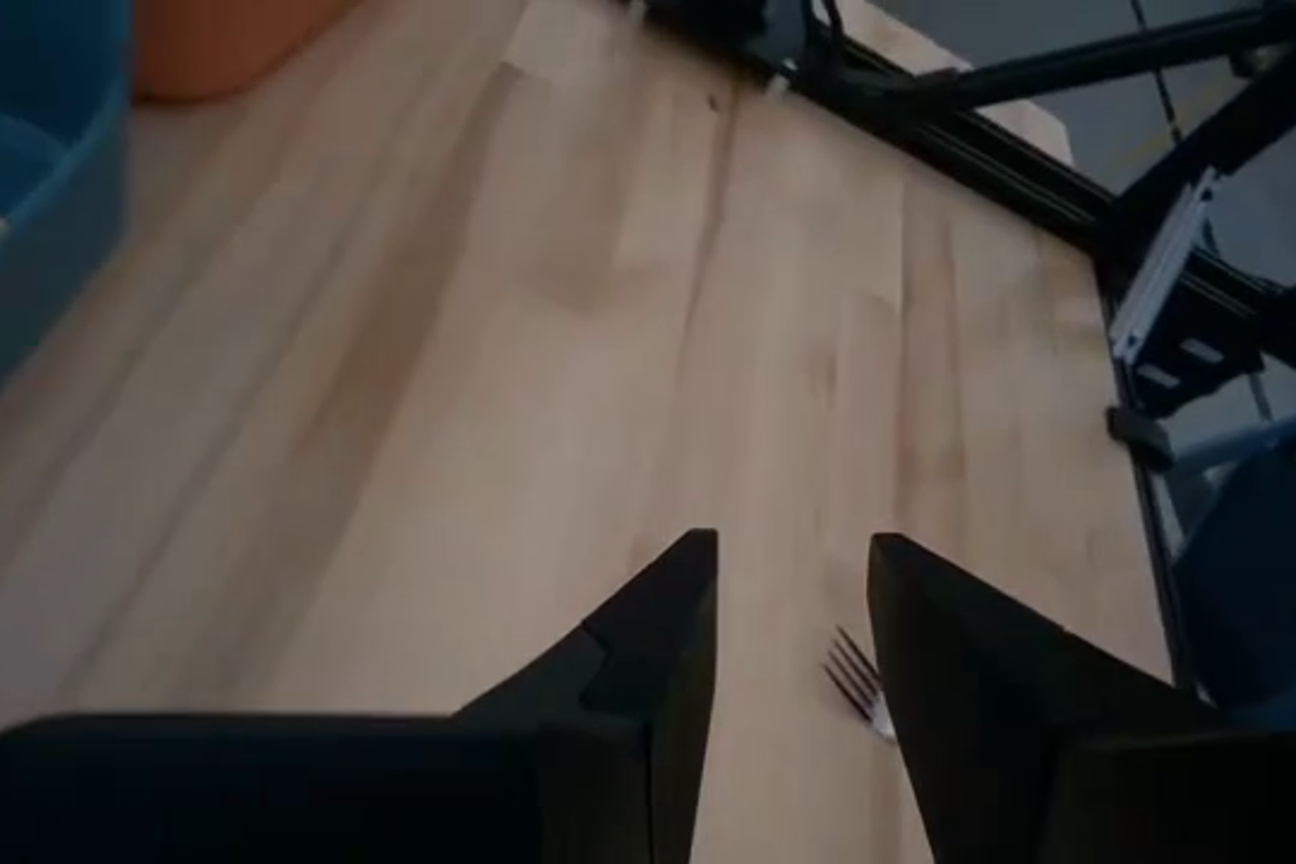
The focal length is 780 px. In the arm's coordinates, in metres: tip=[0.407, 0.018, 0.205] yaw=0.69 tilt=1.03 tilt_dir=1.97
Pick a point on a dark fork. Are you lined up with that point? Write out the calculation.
Dark fork: pixel (850, 668)
Where the gripper would land if it went straight down: (503, 818)
Error right in the image ≈ 0.144 m
Error up in the image ≈ 0.073 m
Image right, in the arm's axes = (cos(yaw), sin(yaw)) = (cos(0.69), sin(0.69)) = (0.771, 0.637)
Image up, in the arm's axes = (-sin(yaw), cos(yaw)) = (-0.637, 0.771)
Move = error right * image right + error up * image up = 0.144 * (0.771, 0.637) + 0.073 * (-0.637, 0.771) = (0.065, 0.148) m
Goal = tip + move = (0.407, 0.018) + (0.065, 0.148) = (0.472, 0.166) m
Length of the move = sqrt(0.065^2 + 0.148^2) = 0.162 m
Lined up (within 0.02 m)? 0.162 >= 0.02, so no
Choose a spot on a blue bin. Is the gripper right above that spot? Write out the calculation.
Blue bin: pixel (44, 46)
Where the gripper would land if it went straight down: (503, 818)
Error right in the image ≈ -0.211 m
Error up in the image ≈ 0.219 m
Image right, in the arm's axes = (cos(yaw), sin(yaw)) = (cos(0.69), sin(0.69)) = (0.771, 0.637)
Image up, in the arm's axes = (-sin(yaw), cos(yaw)) = (-0.637, 0.771)
Move = error right * image right + error up * image up = -0.211 * (0.771, 0.637) + 0.219 * (-0.637, 0.771) = (-0.302, 0.034) m
Goal = tip + move = (0.407, 0.018) + (-0.302, 0.034) = (0.105, 0.052) m
Length of the move = sqrt((-0.302)^2 + 0.034^2) = 0.304 m
Lined up (within 0.02 m)? 0.304 >= 0.02, so no
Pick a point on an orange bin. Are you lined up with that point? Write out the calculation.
Orange bin: pixel (214, 44)
Where the gripper would land if it went straight down: (503, 818)
Error right in the image ≈ -0.176 m
Error up in the image ≈ 0.266 m
Image right, in the arm's axes = (cos(yaw), sin(yaw)) = (cos(0.69), sin(0.69)) = (0.771, 0.637)
Image up, in the arm's axes = (-sin(yaw), cos(yaw)) = (-0.637, 0.771)
Move = error right * image right + error up * image up = -0.176 * (0.771, 0.637) + 0.266 * (-0.637, 0.771) = (-0.305, 0.093) m
Goal = tip + move = (0.407, 0.018) + (-0.305, 0.093) = (0.102, 0.111) m
Length of the move = sqrt((-0.305)^2 + 0.093^2) = 0.319 m
Lined up (within 0.02 m)? 0.319 >= 0.02, so no
